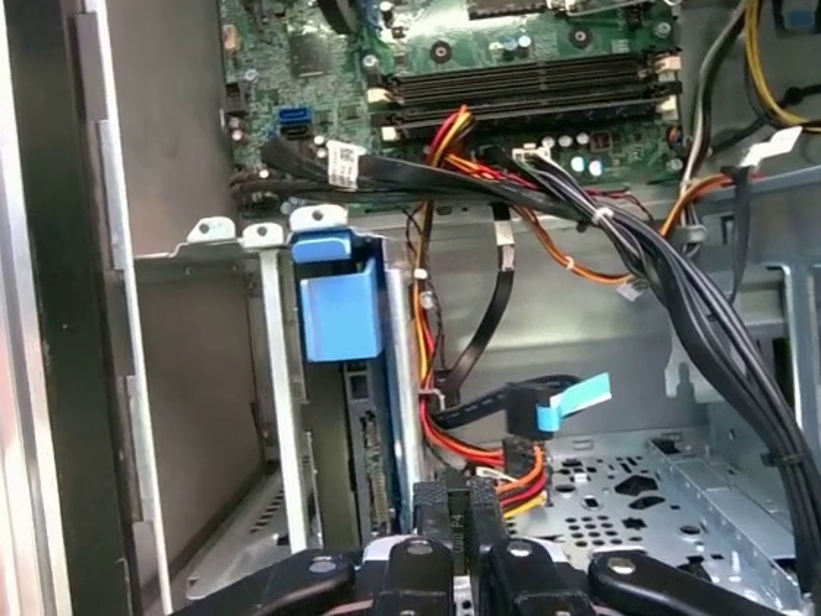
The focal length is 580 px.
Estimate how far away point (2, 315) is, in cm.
35.0
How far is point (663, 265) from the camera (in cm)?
23.5
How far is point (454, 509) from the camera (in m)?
0.141
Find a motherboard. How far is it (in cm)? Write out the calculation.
Pixel: (369, 24)
Edges: (223, 49), (675, 49)
Size in pixels = 675 - 223 = 452 px
Actual size ~ 24.1 cm
Depth = focal length * actual size / size in pixels = 580 * 24.1 / 452 = 30.9 cm
